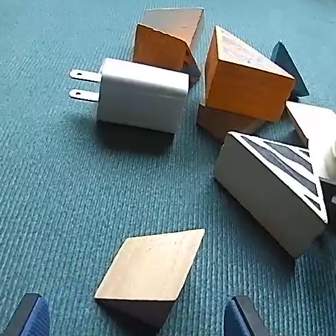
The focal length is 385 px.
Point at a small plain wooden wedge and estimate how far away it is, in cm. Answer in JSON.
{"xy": [150, 272], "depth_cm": 13.7}
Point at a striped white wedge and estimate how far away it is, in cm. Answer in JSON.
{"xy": [270, 184], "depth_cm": 15.4}
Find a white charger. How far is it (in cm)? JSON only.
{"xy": [143, 94], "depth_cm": 17.8}
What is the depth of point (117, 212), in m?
0.16
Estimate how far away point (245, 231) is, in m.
0.17
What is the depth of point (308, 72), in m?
0.26
